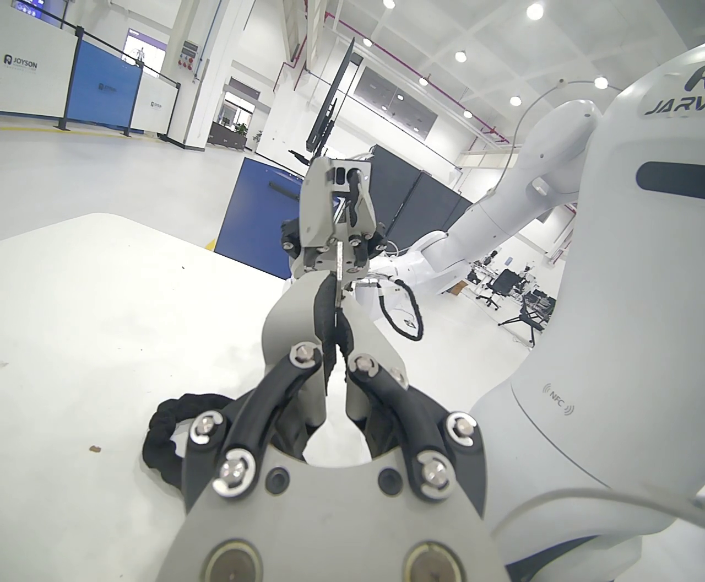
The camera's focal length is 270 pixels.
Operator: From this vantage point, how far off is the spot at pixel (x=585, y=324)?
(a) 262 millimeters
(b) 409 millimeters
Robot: a
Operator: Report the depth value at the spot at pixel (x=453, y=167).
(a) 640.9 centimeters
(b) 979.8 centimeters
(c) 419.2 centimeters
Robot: a
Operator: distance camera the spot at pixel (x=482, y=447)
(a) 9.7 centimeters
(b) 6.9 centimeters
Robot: b
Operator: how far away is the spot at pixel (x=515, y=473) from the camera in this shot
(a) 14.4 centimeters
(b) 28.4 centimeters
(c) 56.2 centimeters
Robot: b
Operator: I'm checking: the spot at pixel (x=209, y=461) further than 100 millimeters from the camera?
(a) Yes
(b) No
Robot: b
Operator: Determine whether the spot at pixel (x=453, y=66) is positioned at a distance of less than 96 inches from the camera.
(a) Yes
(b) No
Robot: b
